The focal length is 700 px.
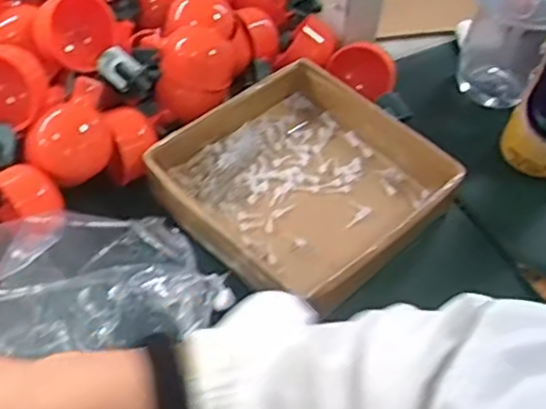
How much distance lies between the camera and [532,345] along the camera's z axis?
0.33 meters

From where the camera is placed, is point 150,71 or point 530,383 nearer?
point 530,383

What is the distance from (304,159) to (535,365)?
322 millimetres

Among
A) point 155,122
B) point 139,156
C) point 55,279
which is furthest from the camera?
point 155,122

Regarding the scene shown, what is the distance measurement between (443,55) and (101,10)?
349 millimetres

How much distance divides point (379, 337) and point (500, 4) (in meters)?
0.36

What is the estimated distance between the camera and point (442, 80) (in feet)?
2.23

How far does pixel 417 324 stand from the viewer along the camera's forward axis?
38.7 cm

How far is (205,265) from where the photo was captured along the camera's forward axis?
535 mm

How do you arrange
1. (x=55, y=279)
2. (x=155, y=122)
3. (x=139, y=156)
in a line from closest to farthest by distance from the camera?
(x=55, y=279)
(x=139, y=156)
(x=155, y=122)

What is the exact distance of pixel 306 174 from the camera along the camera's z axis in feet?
1.96

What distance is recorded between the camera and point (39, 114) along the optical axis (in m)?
0.54

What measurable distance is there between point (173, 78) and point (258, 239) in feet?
0.52

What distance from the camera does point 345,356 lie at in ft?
1.19

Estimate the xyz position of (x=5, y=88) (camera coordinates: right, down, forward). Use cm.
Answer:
(-21.1, -9.2, 54.9)

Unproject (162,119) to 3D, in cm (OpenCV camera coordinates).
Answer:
(-9.7, -7.4, 61.0)

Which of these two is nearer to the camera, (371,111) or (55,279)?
(55,279)

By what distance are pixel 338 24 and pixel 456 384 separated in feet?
1.36

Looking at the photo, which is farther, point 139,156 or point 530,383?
point 139,156

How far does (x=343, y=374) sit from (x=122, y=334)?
0.682 ft

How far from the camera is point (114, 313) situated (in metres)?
0.46

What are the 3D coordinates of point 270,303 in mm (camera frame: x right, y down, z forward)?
(-1, 55, 390)

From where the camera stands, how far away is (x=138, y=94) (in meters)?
0.60
